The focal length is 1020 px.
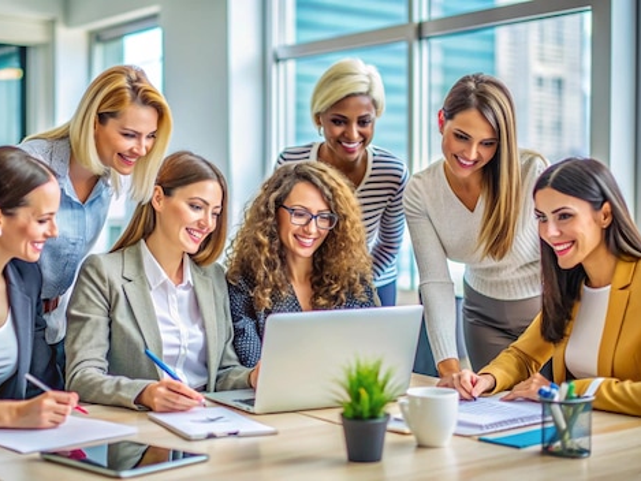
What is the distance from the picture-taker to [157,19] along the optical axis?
537cm

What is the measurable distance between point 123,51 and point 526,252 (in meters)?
3.61

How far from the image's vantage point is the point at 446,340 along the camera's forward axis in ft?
8.81

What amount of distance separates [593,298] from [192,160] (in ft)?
3.27

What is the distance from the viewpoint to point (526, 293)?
113 inches

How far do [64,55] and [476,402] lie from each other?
171 inches

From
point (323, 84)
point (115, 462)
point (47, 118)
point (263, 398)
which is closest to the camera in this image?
point (115, 462)

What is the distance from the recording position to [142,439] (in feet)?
6.02

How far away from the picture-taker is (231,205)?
4880 mm

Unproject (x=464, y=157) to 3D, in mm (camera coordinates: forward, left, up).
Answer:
(2657, -374, 215)

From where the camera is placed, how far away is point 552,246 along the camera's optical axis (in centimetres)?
228

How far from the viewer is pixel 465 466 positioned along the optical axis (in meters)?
1.69

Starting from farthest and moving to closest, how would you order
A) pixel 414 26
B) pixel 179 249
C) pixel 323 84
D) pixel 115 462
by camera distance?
pixel 414 26
pixel 323 84
pixel 179 249
pixel 115 462

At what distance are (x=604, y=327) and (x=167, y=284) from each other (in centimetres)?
100

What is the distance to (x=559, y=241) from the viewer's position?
7.39 feet

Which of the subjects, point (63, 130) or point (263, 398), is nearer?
point (263, 398)

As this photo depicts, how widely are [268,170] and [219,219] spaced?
243 cm

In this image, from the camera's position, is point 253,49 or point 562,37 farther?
point 253,49

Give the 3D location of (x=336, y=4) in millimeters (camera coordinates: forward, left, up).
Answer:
(4653, -75, 1079)

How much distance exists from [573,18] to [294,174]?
143cm

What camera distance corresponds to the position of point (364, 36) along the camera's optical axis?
442 cm

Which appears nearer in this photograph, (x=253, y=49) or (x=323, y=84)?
(x=323, y=84)

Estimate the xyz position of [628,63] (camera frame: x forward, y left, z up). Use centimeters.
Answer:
(338, -101, 58)
